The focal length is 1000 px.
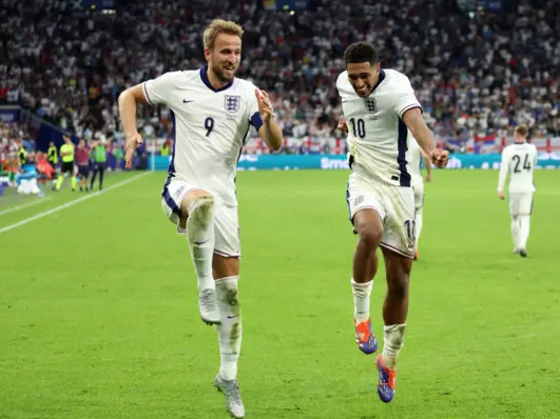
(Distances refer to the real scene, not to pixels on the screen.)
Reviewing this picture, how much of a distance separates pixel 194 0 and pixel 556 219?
142 feet

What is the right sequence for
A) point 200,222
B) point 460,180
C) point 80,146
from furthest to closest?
point 460,180 → point 80,146 → point 200,222

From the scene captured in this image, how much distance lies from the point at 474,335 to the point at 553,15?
196 feet

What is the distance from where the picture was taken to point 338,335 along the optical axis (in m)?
10.1

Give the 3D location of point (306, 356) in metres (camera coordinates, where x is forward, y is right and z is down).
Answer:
(8.98, 0.24, 1.32)

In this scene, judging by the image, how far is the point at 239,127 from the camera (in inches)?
285

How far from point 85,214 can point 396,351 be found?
19602 mm

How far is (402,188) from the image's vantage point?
800 cm

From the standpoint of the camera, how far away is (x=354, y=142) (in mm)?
8202

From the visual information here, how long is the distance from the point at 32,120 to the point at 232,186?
4613 cm

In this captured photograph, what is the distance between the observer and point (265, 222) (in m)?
23.5

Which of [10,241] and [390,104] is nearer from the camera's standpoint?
[390,104]

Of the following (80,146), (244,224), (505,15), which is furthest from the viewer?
(505,15)

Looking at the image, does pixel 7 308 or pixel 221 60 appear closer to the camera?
pixel 221 60

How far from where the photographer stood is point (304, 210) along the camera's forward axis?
27.0 metres

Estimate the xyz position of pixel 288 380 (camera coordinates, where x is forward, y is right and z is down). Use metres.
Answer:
(8.00, 0.07, 1.37)

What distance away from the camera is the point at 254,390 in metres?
7.72

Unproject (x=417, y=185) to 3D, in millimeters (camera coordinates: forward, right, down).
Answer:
(15693, 2146, -371)

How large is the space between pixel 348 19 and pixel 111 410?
59.0 m

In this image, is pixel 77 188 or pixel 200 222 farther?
pixel 77 188

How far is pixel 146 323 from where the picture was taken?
35.3 feet

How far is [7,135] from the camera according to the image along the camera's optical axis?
1776 inches

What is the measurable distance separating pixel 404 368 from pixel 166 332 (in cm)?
283
